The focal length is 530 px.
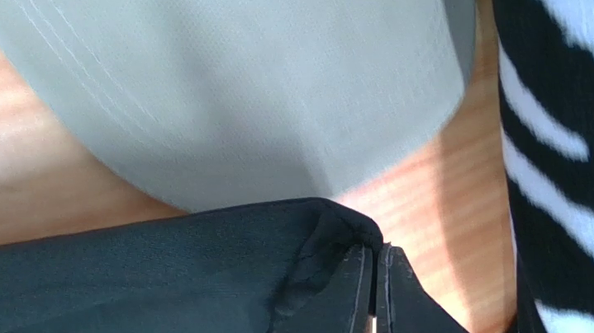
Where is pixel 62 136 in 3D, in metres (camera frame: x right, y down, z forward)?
(-0.079, -0.010, 0.196)

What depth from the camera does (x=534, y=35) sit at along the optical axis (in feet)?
0.523

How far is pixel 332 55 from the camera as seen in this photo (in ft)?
0.574

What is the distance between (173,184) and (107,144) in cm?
2.5

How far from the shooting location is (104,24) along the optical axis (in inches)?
6.71

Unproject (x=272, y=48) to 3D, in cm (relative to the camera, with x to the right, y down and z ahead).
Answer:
(-0.7, -3.7, 17.2)

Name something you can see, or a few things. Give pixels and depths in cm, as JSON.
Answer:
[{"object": "folded hem", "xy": [328, 225], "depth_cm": 17.1}]

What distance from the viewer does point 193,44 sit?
17.1cm

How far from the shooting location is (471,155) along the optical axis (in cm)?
23.5

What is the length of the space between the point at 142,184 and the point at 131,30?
0.052m

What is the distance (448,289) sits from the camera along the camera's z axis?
24.9 cm

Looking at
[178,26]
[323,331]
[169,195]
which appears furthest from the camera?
[169,195]

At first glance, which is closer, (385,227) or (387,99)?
(387,99)

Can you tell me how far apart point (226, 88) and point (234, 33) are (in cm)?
1.7

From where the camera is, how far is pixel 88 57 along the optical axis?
0.176m

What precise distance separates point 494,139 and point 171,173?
5.58 inches

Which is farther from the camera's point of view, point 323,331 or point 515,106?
point 515,106

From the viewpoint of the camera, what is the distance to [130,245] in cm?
18.8
